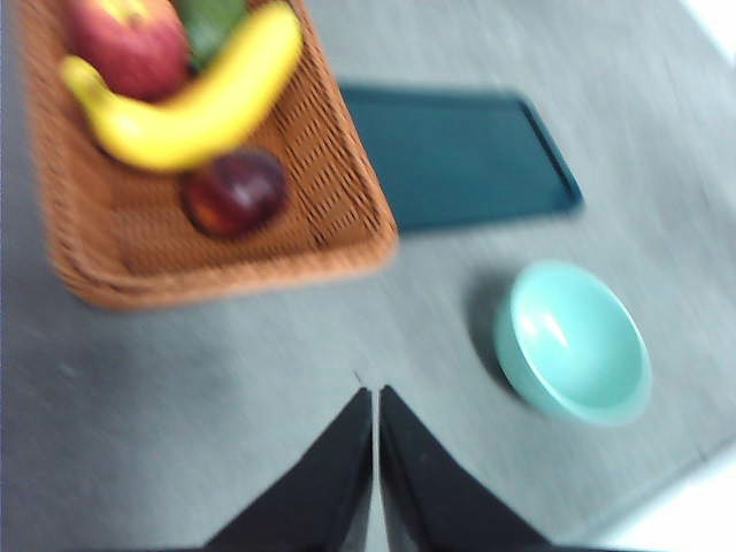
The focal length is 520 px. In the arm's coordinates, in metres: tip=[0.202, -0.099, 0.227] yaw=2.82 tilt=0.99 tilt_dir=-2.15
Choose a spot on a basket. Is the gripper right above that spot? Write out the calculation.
Basket: pixel (346, 196)
Where the gripper would land: (242, 531)
Gap right in the picture ≈ 0.035 m
Gap up in the picture ≈ 0.208 m
Picture right, in the arm's axes = (cos(yaw), sin(yaw)) = (cos(2.82), sin(2.82)) = (-0.949, 0.316)
Picture up, in the arm's axes = (-sin(yaw), cos(yaw)) = (-0.316, -0.949)
Move = gap right × picture right + gap up × picture up = 0.035 × (-0.949, 0.316) + 0.208 × (-0.316, -0.949) = (-0.099, -0.186) m
Goal = tip + move = (0.202, -0.099) + (-0.099, -0.186) = (0.103, -0.285) m
Distance to move = √((-0.099)² + (-0.186)²) = 0.211 m
Lined up (within 0.02 m)? 0.211 ≥ 0.02, so no
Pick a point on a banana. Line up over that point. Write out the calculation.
Banana: pixel (197, 104)
Where the gripper would land: (242, 531)
Gap right in the picture ≈ -0.073 m
Gap up in the picture ≈ 0.244 m
Picture right, in the arm's axes = (cos(yaw), sin(yaw)) = (cos(2.82), sin(2.82)) = (-0.949, 0.316)
Picture up, in the arm's axes = (-sin(yaw), cos(yaw)) = (-0.316, -0.949)
Move = gap right × picture right + gap up × picture up = -0.073 × (-0.949, 0.316) + 0.244 × (-0.316, -0.949) = (-0.008, -0.255) m
Goal = tip + move = (0.202, -0.099) + (-0.008, -0.255) = (0.194, -0.354) m
Distance to move = √((-0.008)² + (-0.255)²) = 0.255 m
Lined up before the move (within 0.02 m)? 0.255 ≥ 0.02, so no
